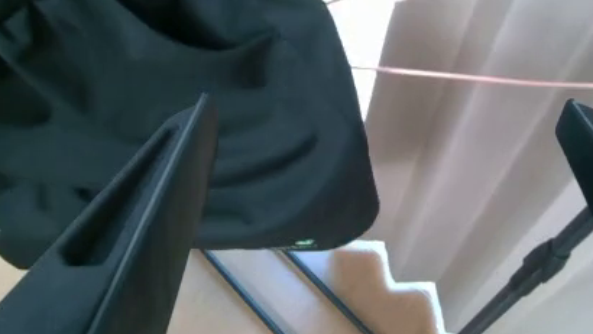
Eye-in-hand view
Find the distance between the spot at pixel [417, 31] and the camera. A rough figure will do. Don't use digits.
seventy-five centimetres
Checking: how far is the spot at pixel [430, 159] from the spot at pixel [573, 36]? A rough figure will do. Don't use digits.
forty centimetres
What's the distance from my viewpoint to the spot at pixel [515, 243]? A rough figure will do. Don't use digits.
eighty-four centimetres
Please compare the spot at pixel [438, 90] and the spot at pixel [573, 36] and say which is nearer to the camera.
the spot at pixel [573, 36]
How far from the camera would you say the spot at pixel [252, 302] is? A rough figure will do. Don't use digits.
one hundred twenty-seven centimetres
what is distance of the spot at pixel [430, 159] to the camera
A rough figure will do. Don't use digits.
ninety-four centimetres
